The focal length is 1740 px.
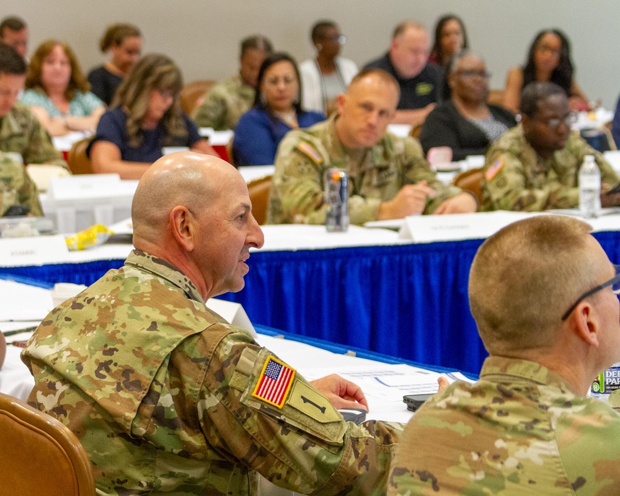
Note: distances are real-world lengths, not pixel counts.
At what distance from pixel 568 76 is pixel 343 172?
8051 mm

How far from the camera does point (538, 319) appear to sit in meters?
1.98

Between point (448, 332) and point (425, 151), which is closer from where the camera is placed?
point (448, 332)

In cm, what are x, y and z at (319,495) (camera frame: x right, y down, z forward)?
(1, 34, 242)

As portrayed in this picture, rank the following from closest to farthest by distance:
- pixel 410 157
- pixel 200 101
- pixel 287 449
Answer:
pixel 287 449
pixel 410 157
pixel 200 101

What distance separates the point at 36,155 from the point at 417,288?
446 cm

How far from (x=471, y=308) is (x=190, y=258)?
0.78m

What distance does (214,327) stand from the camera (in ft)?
8.02

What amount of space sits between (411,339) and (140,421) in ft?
11.7

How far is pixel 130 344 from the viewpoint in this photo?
2.45 metres

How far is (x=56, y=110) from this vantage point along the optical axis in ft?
41.4

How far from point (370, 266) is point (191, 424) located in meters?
3.39

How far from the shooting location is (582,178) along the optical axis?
6727mm

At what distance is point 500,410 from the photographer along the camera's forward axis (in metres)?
1.92

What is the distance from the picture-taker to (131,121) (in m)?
9.12

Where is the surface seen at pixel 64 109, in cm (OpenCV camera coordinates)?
(-180, -102, 1276)

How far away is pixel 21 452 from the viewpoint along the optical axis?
2.16 m

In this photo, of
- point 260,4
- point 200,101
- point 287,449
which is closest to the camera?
point 287,449

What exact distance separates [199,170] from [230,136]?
9105 mm

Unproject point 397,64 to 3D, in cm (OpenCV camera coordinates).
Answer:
(73, -153, 1453)

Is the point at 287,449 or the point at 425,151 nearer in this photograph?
the point at 287,449

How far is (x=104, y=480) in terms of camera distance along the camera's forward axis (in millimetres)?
2460

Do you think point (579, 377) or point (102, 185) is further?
point (102, 185)
